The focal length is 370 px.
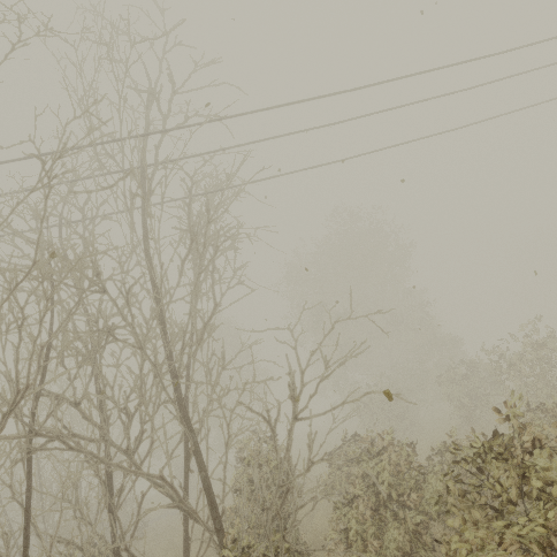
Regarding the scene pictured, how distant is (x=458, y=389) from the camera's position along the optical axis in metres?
18.3

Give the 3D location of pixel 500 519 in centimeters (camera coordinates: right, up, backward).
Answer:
(289, -314, -461)

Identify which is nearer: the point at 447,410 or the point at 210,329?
the point at 210,329

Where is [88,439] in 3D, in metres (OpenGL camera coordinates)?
(-3.10, -2.63, -6.23)

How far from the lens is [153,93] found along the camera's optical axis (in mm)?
9183

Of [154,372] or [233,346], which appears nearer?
[154,372]

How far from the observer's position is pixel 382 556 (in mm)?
6798

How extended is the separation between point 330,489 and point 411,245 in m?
22.6

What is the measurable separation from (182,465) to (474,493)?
2957 cm

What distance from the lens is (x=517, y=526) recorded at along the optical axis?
399cm

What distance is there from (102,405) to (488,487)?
664 cm

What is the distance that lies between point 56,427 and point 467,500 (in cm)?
586

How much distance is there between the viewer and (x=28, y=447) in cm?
524

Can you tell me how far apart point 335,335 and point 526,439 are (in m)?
23.3

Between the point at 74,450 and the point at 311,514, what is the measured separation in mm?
11961

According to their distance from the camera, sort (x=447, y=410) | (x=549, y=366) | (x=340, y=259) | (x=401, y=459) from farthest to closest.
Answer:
(x=340, y=259)
(x=447, y=410)
(x=549, y=366)
(x=401, y=459)

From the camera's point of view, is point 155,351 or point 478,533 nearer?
point 478,533

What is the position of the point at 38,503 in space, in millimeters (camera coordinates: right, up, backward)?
(-9627, -9086, -15483)

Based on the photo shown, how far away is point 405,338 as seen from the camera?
2877 centimetres

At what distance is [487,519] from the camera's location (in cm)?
465

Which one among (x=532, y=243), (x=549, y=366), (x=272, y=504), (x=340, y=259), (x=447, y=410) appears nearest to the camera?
(x=272, y=504)

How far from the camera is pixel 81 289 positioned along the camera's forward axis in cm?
583
